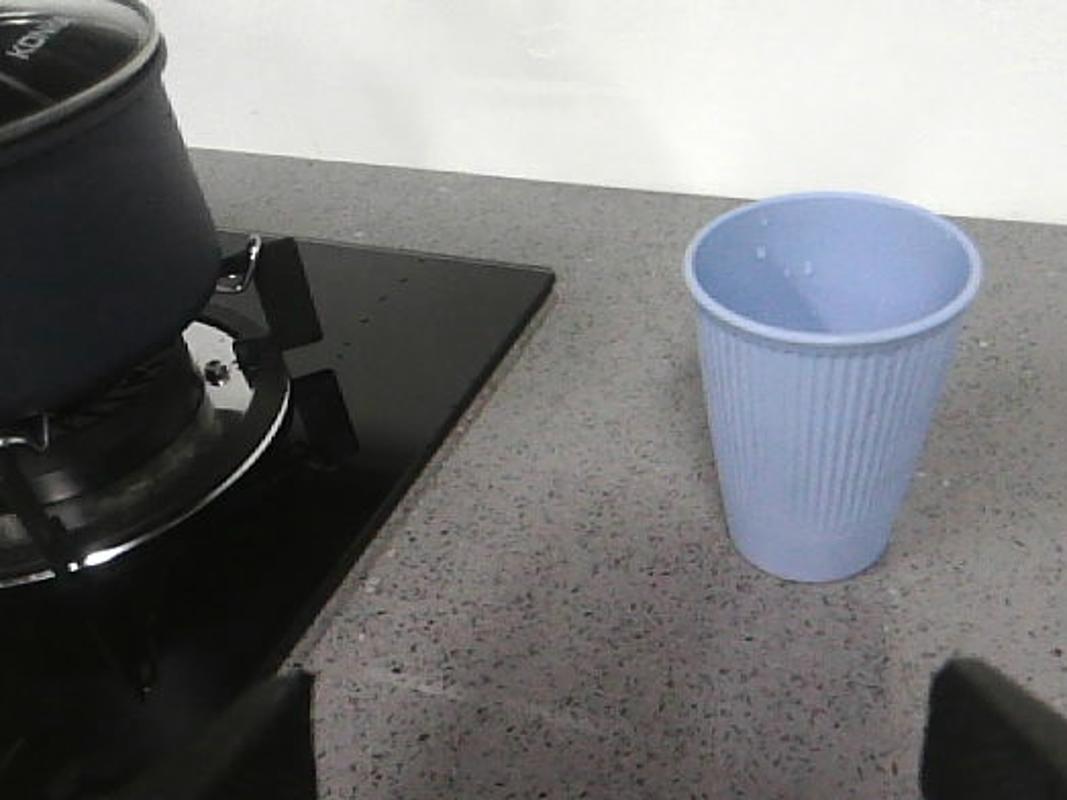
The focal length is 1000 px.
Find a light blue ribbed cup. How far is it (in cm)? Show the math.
Position in the image: (835, 296)
Endpoints: (736, 546), (858, 195)
Span in pixels = √((858 − 736)² + (546 − 195)²) = 372 px
Real span ≈ 11.8 cm
Depth = focal length × real span / span in pixels = 1000 × 11.8 / 372 = 31.7 cm
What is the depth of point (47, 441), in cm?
32.4
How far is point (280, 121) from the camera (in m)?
0.603
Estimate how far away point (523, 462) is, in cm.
38.7
